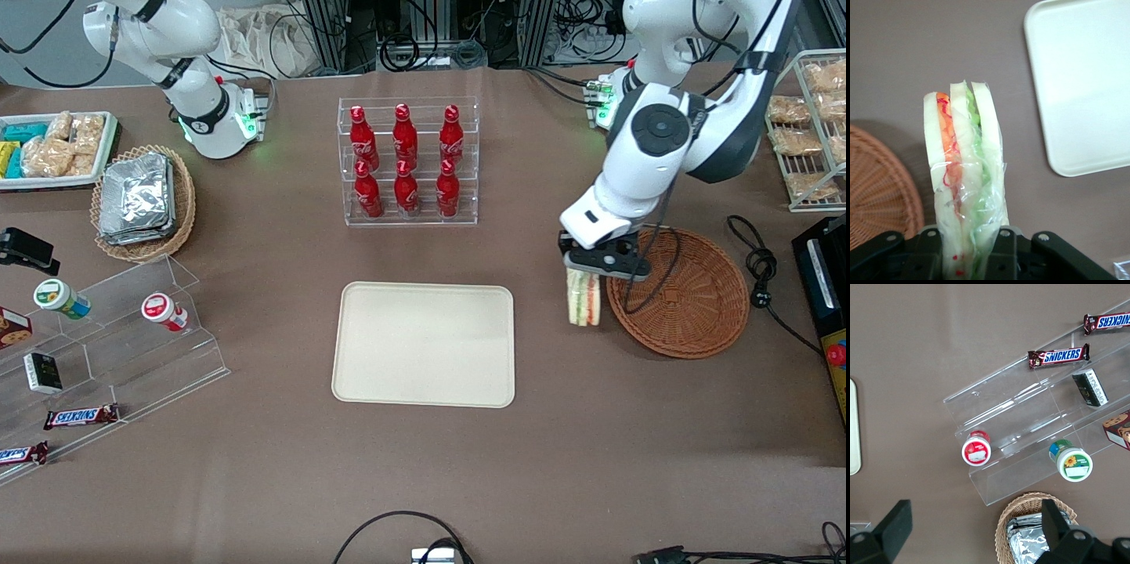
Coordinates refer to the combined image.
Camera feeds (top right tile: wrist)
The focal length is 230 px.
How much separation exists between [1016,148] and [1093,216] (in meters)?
0.167

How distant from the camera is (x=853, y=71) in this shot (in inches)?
13.82

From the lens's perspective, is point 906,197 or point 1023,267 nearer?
point 1023,267

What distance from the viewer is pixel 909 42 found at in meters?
0.348

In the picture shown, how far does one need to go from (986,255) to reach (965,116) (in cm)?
7.8

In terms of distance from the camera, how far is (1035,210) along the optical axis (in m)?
0.362

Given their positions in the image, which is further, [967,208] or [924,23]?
[924,23]

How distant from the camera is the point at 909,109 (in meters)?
0.354

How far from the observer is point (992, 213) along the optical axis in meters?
0.114

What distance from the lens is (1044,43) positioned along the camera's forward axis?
0.343 m

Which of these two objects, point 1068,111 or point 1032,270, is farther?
point 1068,111

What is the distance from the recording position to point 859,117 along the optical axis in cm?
35.5

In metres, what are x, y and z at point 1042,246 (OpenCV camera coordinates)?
(0.024, 0.050, 0.104)

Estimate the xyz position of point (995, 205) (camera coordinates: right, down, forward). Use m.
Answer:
(0.003, 0.034, 0.116)

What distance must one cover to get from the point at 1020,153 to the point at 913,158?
16.9 centimetres

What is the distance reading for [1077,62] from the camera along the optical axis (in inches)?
13.57

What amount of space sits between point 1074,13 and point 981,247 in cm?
36.2

